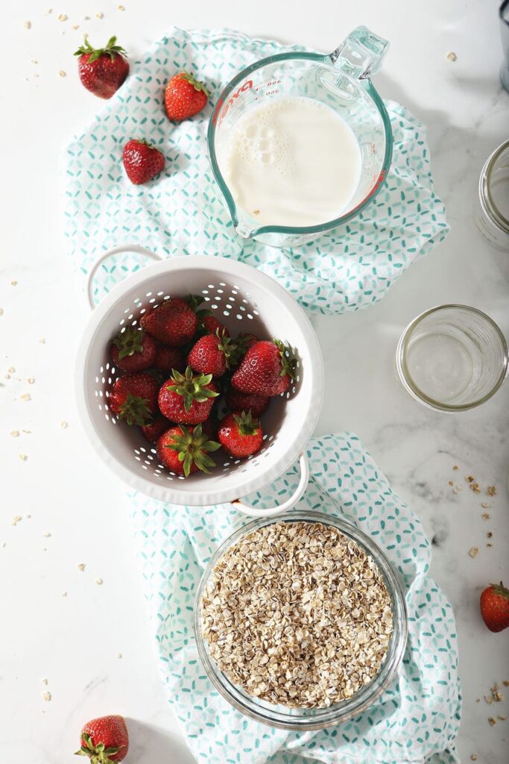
<question>Say the depth of the fresh strawberry seen at column 265, row 369. No need to be exact. Reply in plain English.</question>
<answer>0.62 m, roughly.</answer>
<question>What's the distance to the white colander from the camera position? No need to be exact. Reply in plain English.</question>
<answer>0.67 m or so.</answer>
<question>How far back from the lens is the glass measuring cup? No need to be exact. Reply in plain English.</question>
<answer>Close to 0.70 m.</answer>
<question>In this picture, how far from the camera is the turquoise patterned kitchen towel seen at column 198, row 194? No need to be exact. Reply in plain English.</question>
<answer>I'd say 0.71 m.</answer>
